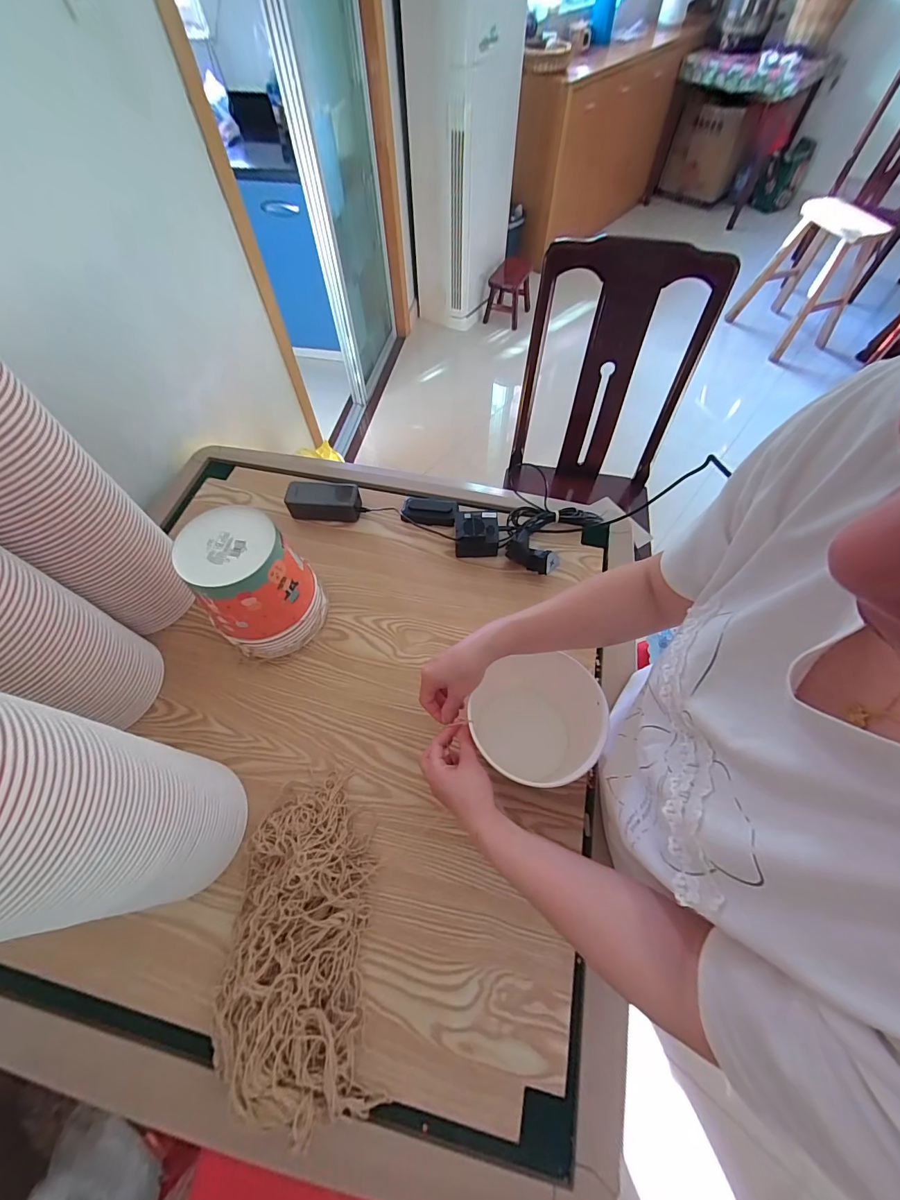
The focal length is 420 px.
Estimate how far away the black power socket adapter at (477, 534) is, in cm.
76.8
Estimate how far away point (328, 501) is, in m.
0.769
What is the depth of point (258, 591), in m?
0.557
